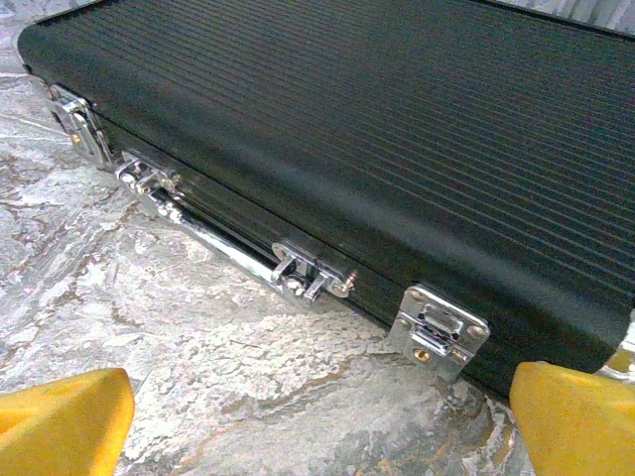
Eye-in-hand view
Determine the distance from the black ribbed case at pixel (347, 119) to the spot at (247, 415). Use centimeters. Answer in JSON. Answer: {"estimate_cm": 12.1}
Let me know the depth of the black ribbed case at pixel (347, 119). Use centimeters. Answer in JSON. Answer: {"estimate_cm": 15.2}
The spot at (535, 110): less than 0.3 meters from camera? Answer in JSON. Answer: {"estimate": true}
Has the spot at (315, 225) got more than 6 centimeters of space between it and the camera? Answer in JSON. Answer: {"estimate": true}
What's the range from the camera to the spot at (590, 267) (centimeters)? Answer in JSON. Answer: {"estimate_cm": 10.9}
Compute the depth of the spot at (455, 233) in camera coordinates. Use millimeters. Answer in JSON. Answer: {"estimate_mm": 116}
